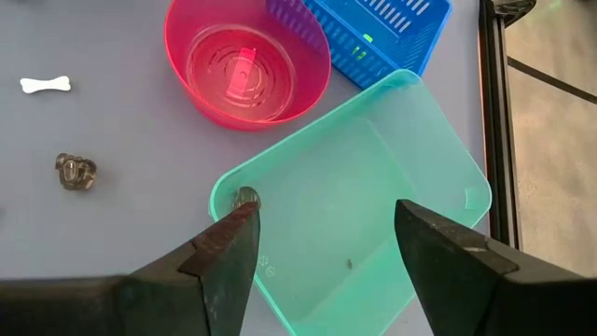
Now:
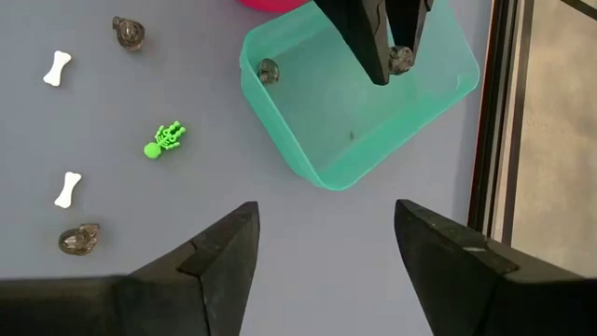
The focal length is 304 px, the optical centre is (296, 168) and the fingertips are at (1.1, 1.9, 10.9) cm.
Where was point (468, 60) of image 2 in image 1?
[472, 171]
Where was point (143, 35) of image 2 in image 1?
[93, 174]
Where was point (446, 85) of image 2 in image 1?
[452, 200]
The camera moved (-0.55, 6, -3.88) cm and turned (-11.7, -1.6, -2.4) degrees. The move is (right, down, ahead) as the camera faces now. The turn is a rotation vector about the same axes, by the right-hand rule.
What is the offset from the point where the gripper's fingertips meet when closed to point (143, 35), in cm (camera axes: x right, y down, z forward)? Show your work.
Same point in image 1: (93, 174)
Lens distortion: small
With the camera's turn undone = (93, 174) rotated by (11.7, 1.6, 2.4) degrees = (102, 103)
Parallax in y = 103 − 35 = 68 px
Pixels from centre = 103 − 168 = -65 px
Depth = (focal length × move down − pixels from centre × move ahead) / parallax = (304 × 6 − (-65) × (-3.88)) / 68 = (1824 − 252.2) / 68 = 1571.8 / 68 = 23.1 cm
Right of the camera ≈ -11.8 cm
Down from the camera ≈ -10.2 cm
From the fingertips = (right, down, depth) − fingertips = (-11.8, -10.2, 23.1) − (1.1, 1.9, 10.9) = (-12.9, -12.1, 12.2) cm
Between the fingers? no
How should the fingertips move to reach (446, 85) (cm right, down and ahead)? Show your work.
Same point in image 1: (452, 200)
Lens distortion: small
With the camera's turn undone = (452, 200) rotated by (11.7, 1.6, 2.4) degrees = (462, 145)
Parallax in y = 145 − 85 = 60 px
Pixels from centre = 145 − 168 = -23 px
Depth = (focal length × move down − pixels from centre × move ahead) / parallax = (304 × 6 − (-23) × (-3.88)) / 60 = (1824 − 89.24) / 60 = 1734.76 / 60 = 28.9 cm
Right of the camera = (x − centre x) × depth / focal length = (446 − 296) × 28.9 / 304 = 14.3 cm
Down from the camera = (y − centre y) × depth / focal length = (85 − 168) × 28.9 / 304 = -7.9 cm
From the fingertips = (right, down, depth) − fingertips = (14.3, -7.9, 28.9) − (1.1, 1.9, 10.9) = (13.2, -9.8, 18.0) cm
Between the fingers? no
